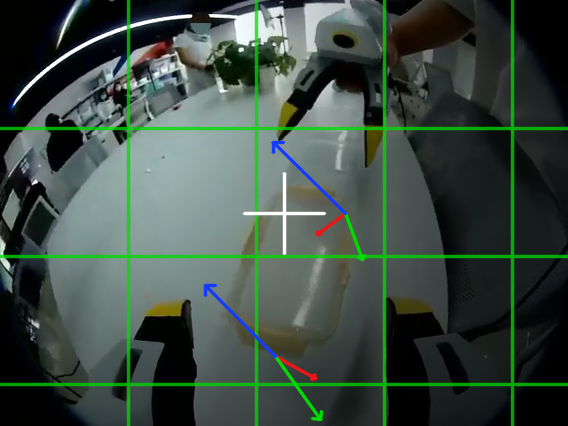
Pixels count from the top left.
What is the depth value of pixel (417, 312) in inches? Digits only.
2.8
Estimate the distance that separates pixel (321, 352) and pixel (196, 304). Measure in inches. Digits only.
5.4
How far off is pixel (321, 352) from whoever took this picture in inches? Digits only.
5.3
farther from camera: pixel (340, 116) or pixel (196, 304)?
pixel (340, 116)
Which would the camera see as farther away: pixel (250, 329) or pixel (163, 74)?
pixel (163, 74)
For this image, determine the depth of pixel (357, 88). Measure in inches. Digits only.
8.1
